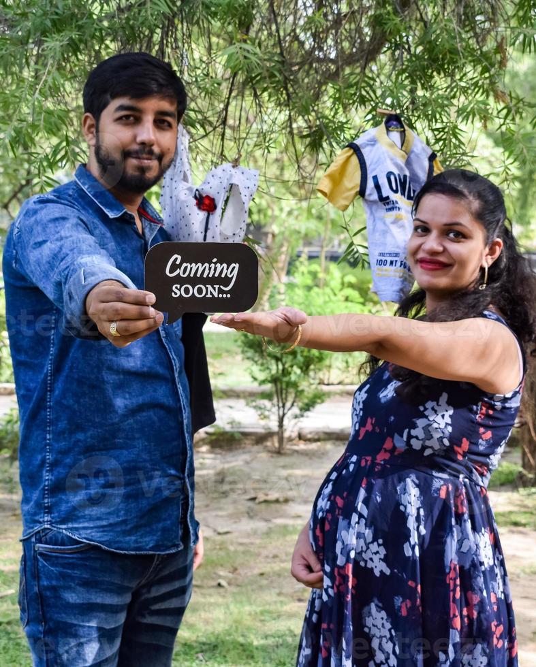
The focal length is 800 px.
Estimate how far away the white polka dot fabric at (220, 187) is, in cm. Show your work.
Edges: (182, 125), (182, 242)
Real size ≈ 32.7 cm
Size in pixels = 242 - 125 = 117 px
Depth = focal length · real size / size in pixels = 800 · 32.7 / 117 = 223.6 cm
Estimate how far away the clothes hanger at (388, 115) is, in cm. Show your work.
Edges: (383, 108), (401, 132)
Real size ≈ 9.4 cm
Size in pixels = √((401 - 383)² + (132 - 108)²) = 30 px
Depth = focal length · real size / size in pixels = 800 · 9.4 / 30 = 250.7 cm
